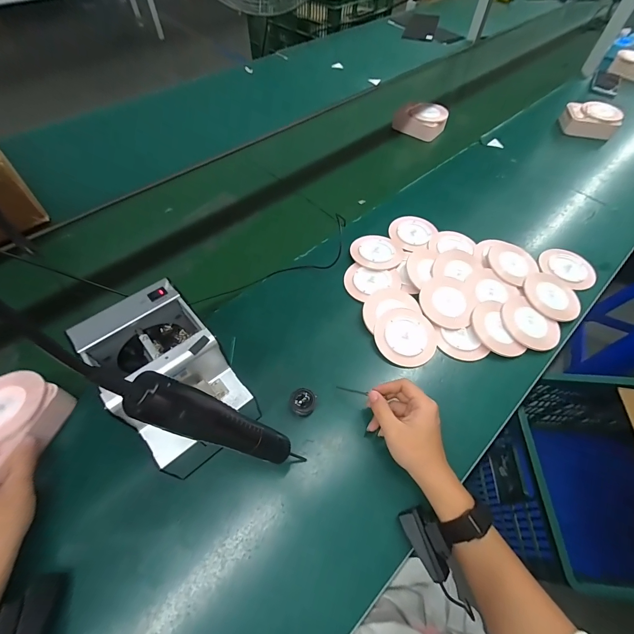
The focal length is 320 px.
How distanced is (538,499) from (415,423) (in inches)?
21.84

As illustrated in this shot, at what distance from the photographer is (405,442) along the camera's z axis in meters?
0.397

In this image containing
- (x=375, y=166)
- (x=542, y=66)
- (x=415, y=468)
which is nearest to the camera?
(x=415, y=468)

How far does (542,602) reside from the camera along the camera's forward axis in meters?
0.313

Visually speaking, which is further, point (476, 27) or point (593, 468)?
point (476, 27)

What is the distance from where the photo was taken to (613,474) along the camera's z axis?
97.9 centimetres

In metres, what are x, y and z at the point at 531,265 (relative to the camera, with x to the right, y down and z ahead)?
(0.404, -0.097, 0.611)

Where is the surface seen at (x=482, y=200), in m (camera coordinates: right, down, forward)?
(0.447, -0.314, 0.877)

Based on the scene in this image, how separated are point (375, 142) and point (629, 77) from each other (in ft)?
3.031

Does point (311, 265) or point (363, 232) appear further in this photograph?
point (363, 232)

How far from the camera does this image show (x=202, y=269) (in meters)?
0.608

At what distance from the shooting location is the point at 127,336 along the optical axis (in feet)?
1.245

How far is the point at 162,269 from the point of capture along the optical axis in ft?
1.940

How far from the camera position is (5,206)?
56.4cm

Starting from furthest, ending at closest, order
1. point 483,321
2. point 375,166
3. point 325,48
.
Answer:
1. point 325,48
2. point 375,166
3. point 483,321

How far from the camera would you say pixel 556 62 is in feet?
3.989

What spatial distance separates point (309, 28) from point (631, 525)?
209.4 centimetres

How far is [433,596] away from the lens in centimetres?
43.9

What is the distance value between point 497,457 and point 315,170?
2.941ft

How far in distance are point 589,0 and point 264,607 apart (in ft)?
8.716

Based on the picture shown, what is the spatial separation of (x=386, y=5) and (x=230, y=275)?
1.621 m

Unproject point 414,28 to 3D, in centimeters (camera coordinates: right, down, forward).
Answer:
(36.5, -107.6, 120.8)

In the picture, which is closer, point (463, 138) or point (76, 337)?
point (76, 337)
